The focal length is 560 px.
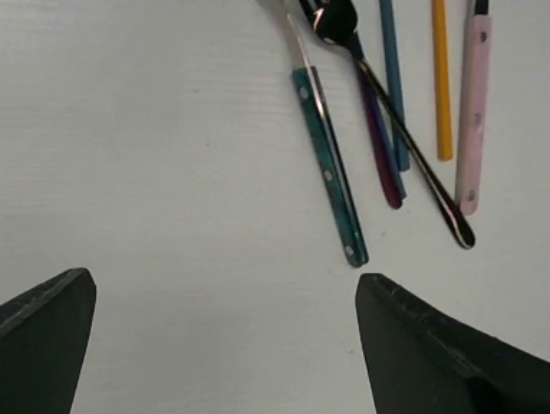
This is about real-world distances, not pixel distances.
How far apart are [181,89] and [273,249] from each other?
96 millimetres

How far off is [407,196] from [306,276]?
0.250ft

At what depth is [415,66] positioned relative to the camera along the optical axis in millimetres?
319

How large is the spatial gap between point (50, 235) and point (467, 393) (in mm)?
222

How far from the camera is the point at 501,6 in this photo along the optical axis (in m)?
0.34

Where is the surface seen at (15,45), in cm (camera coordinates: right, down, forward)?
(-11.4, -7.1, 24.0)

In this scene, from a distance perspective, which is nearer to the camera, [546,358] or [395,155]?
[395,155]

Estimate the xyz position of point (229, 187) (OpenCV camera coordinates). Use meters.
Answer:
(-0.024, -0.010, 0.288)

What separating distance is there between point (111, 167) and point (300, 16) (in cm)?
12.3

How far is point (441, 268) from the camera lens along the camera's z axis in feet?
1.14

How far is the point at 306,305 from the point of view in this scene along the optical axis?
317 millimetres

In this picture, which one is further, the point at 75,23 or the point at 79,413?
the point at 79,413

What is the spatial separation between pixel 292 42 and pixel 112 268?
0.476 ft

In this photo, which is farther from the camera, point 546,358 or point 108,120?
point 546,358

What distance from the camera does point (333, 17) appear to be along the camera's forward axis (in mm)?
284

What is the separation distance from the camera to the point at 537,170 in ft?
1.20

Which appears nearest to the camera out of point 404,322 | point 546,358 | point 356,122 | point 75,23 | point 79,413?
point 404,322

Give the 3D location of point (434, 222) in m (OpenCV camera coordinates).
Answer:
(0.095, 0.009, 0.341)

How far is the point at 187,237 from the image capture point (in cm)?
28.4

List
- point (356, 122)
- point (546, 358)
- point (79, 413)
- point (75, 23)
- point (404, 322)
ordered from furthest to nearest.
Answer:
point (546, 358)
point (356, 122)
point (79, 413)
point (75, 23)
point (404, 322)

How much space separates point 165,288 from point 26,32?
0.14 meters

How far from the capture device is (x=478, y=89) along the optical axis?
330 millimetres

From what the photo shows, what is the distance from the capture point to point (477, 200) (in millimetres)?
346
